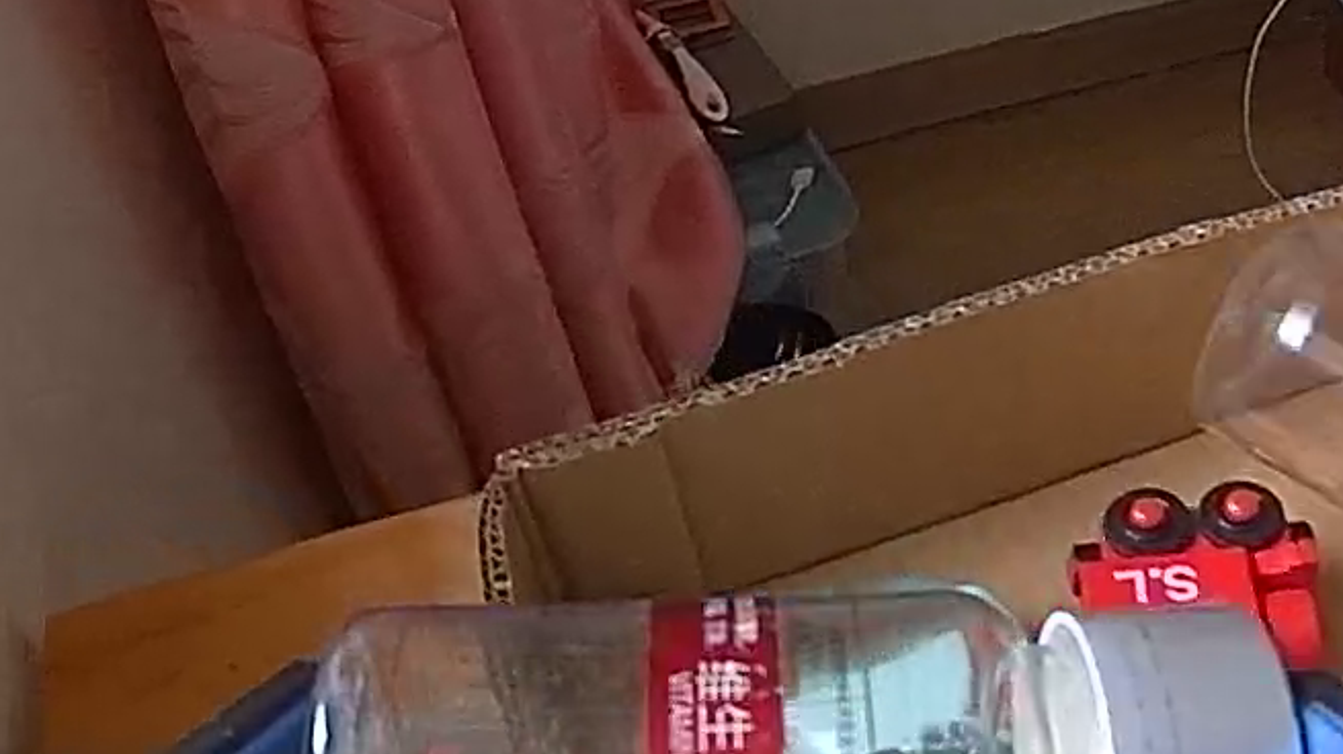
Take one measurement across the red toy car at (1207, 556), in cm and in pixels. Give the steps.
True span ≈ 4.9 cm
Opposite edges: (1101, 526), (1318, 588)
Span in pixels = √((1318 − 1101)² + (588 − 526)²) = 226 px
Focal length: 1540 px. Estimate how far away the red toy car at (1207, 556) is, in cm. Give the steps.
Depth = focal length × true span ÷ span in pixels = 1540 × 4.9 ÷ 226 = 33.4 cm
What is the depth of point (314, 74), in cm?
60.6
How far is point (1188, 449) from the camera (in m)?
0.38
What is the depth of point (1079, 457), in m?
0.37
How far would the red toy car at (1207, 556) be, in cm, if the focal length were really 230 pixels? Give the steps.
Depth = focal length × true span ÷ span in pixels = 230 × 4.9 ÷ 226 = 5.0 cm
